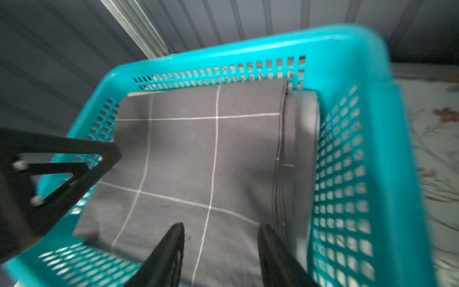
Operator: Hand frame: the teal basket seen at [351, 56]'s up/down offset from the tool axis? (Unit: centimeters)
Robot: up: 8.7
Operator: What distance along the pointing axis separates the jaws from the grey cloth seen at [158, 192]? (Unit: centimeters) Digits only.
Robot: 7.4
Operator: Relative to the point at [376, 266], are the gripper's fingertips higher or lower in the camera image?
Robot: higher
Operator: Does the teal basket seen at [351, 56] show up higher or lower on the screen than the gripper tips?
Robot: higher
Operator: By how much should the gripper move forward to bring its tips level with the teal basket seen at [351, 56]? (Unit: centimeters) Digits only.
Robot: 8.5
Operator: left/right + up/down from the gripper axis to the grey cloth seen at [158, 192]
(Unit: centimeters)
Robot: left: 7.4; down: 4.0
